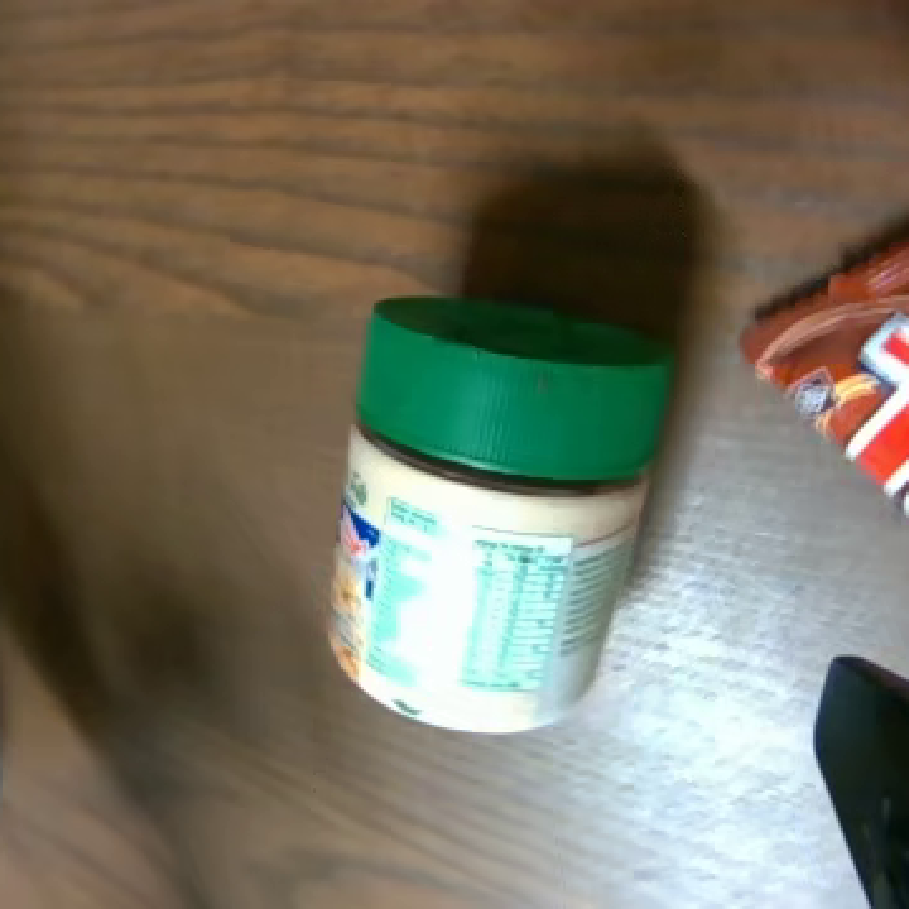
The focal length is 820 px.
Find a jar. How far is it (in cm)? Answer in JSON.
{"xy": [511, 392], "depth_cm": 14.8}
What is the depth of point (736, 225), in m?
0.181
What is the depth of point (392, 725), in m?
0.263
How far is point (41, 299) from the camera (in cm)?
30.2
